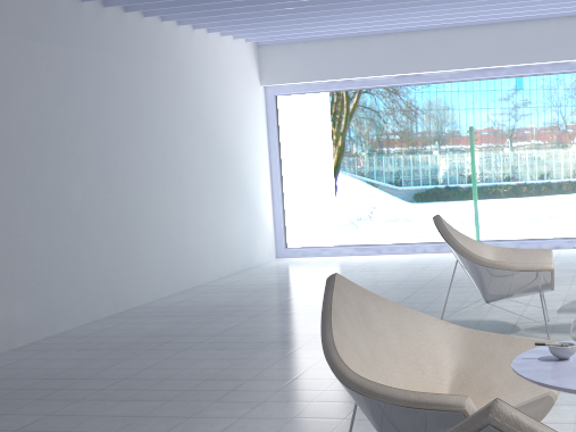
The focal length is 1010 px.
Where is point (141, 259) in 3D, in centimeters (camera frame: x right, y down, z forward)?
(-126, 38, 874)

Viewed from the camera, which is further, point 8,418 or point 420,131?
point 420,131

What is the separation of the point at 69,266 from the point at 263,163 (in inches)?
172

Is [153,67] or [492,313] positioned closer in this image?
[492,313]

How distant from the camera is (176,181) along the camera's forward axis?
949 cm

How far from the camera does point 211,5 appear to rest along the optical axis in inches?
347

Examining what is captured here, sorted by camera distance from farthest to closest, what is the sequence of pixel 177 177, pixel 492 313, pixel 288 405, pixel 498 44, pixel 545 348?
1. pixel 498 44
2. pixel 177 177
3. pixel 492 313
4. pixel 288 405
5. pixel 545 348

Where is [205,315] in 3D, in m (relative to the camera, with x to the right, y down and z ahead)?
(-0.64, 0.77, 7.81)

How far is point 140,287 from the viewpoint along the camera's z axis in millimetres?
8692

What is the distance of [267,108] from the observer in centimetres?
1187

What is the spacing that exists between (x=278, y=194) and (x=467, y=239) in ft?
18.1

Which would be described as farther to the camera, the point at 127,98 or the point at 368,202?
the point at 368,202

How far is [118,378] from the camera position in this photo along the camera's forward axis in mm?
5677

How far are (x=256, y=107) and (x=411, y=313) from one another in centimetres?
812

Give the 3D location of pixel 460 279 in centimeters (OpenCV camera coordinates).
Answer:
(155, 56, 896)

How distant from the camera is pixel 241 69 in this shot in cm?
1119

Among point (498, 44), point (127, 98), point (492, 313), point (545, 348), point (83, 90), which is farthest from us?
point (498, 44)

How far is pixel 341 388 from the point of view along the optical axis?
5035 mm

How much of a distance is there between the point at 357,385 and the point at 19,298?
4520mm

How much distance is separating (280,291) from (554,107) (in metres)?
5.23

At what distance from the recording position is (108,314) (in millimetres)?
8148

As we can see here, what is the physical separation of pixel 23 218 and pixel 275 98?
5.22m

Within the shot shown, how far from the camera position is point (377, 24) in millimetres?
10498
